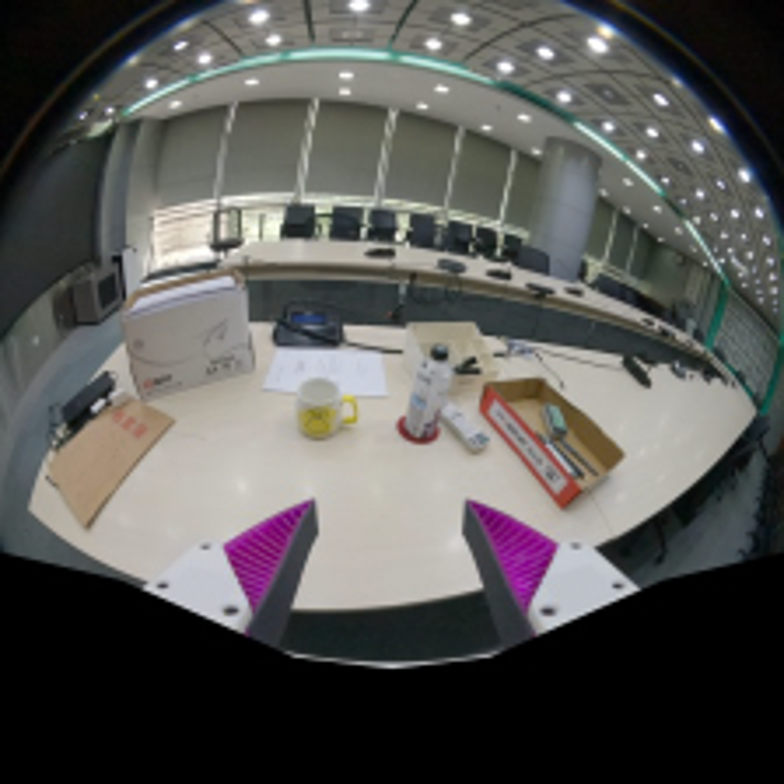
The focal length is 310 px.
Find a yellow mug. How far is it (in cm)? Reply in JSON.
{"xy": [320, 404], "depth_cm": 52.9}
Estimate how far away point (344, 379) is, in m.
0.74
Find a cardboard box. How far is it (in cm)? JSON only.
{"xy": [512, 421], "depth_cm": 62.7}
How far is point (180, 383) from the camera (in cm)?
59.4
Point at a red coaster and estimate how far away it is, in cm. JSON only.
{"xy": [400, 421], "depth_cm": 65.0}
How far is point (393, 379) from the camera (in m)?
0.78
